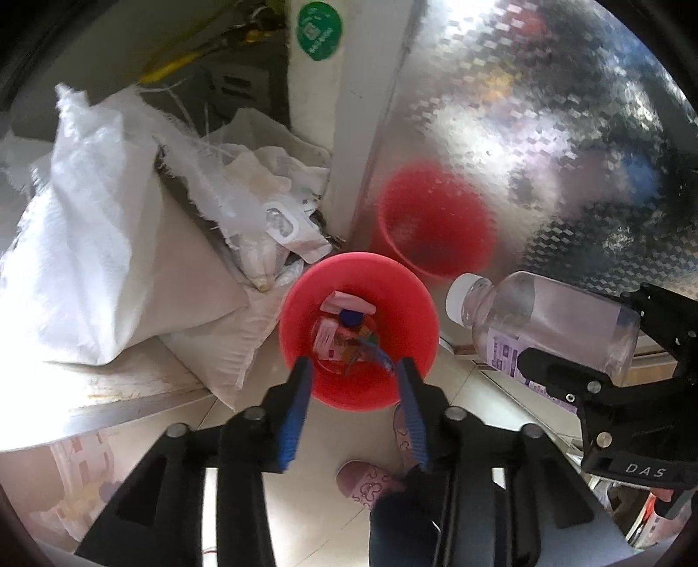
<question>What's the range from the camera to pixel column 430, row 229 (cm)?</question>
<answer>27.3 centimeters, roughly.</answer>
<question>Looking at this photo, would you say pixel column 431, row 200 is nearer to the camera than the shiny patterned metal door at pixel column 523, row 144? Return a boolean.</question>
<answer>False</answer>
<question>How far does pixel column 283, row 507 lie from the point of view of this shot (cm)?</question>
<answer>It's roughly 47.3 centimeters from the lens.</answer>
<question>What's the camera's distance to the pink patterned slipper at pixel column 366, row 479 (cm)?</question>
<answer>Roughly 48.7 centimeters.</answer>
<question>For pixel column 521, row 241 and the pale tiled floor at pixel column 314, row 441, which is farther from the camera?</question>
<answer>The pale tiled floor at pixel column 314, row 441 is deeper.</answer>
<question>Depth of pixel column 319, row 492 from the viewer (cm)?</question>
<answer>Roughly 49.4 centimeters.</answer>
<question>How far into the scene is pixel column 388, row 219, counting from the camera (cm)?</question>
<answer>It's roughly 30.3 centimeters from the lens.</answer>
